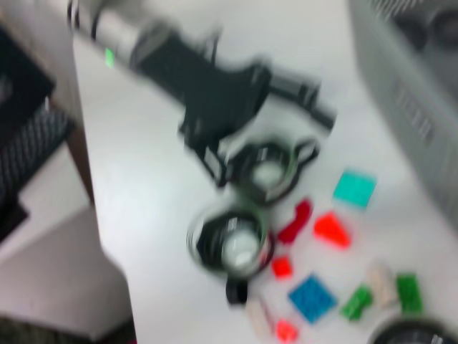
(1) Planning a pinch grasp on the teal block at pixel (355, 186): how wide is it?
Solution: The real-world width of the teal block at pixel (355, 186) is close to 3.3 cm.
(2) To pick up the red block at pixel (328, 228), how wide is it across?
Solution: Width-wise, the red block at pixel (328, 228) comes in at 2.1 cm.
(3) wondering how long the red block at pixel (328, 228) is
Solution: In the real world, the longest dimension of the red block at pixel (328, 228) is about 3.4 cm.
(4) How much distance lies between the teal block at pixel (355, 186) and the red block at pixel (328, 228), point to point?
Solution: The distance from the teal block at pixel (355, 186) to the red block at pixel (328, 228) is 5.1 cm.
